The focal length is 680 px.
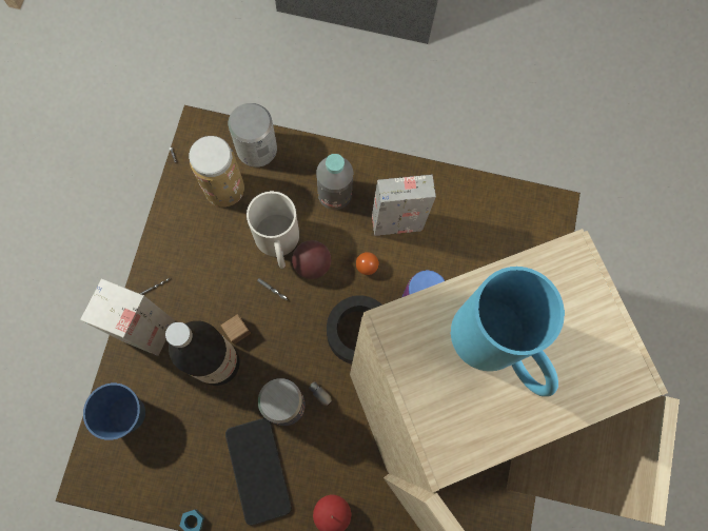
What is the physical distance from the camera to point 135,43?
7.365ft

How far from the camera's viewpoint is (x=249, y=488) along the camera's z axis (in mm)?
1088

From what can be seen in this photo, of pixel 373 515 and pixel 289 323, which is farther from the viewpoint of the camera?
pixel 289 323

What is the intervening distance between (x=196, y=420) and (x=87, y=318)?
267 millimetres

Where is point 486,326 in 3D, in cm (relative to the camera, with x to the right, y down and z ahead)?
(12.5, 5.7, 64.0)

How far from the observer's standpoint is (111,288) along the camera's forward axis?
3.197 ft

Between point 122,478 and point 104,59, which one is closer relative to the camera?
point 122,478

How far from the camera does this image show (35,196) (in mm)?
2097

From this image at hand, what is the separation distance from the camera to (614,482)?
69.5cm

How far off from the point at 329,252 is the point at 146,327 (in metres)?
0.321

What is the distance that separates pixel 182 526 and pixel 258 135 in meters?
0.639

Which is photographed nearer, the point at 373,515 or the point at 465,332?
the point at 465,332

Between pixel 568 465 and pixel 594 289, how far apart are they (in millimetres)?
295

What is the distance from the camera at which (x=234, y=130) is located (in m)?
1.139

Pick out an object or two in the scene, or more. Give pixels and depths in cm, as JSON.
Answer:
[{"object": "bottle", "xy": [202, 352], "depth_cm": 92.8}, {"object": "box", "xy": [402, 204], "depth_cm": 107.0}, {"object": "mug", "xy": [513, 323], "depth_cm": 64.1}]

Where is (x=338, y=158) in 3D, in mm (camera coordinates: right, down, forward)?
(-25, -173, 1097)

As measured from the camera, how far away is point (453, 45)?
7.472 ft

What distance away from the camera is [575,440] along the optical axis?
0.838 metres
